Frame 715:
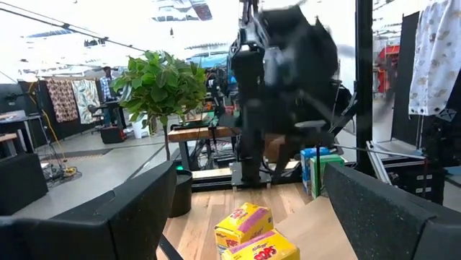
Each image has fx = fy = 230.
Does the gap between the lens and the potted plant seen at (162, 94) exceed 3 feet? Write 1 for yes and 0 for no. 0
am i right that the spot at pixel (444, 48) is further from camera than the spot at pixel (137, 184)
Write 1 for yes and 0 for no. 1
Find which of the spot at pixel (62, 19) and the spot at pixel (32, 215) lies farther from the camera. spot at pixel (62, 19)
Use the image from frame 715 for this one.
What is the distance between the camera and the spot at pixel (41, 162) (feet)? 12.3
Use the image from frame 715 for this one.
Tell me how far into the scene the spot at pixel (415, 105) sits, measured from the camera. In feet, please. 9.3
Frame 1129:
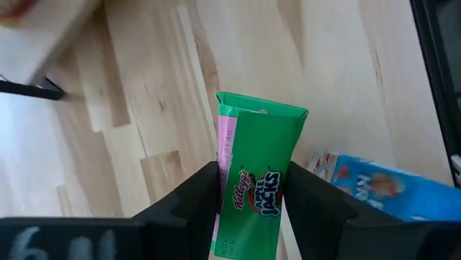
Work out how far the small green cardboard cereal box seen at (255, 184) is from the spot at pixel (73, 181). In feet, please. 0.8
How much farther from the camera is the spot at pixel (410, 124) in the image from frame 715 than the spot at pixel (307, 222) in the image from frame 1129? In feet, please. 9.5
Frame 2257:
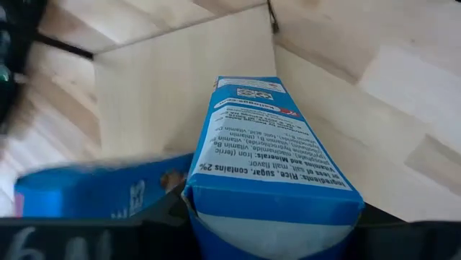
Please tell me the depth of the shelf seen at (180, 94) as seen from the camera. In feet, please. 0.7
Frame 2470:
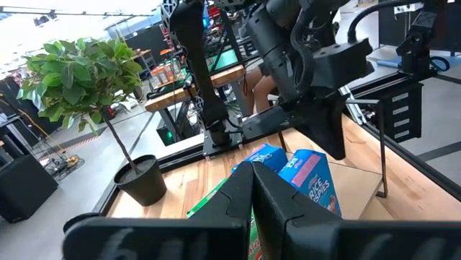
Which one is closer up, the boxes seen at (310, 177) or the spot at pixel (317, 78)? spot at pixel (317, 78)
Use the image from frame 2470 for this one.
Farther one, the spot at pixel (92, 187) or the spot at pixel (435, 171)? spot at pixel (92, 187)
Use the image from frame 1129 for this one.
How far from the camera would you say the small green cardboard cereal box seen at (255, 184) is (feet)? 0.3
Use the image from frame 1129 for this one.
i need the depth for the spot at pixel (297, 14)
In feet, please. 0.8
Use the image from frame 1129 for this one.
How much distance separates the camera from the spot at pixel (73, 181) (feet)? 0.8
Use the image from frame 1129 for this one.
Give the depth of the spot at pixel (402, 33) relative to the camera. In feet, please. 0.8
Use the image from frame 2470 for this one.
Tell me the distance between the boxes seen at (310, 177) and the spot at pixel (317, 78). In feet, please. 0.4
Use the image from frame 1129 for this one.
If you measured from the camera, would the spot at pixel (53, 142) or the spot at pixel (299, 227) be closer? spot at pixel (299, 227)
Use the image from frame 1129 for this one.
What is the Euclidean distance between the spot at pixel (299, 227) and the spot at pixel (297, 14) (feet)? 0.8
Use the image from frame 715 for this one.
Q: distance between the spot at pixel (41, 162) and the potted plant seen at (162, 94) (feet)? 14.5
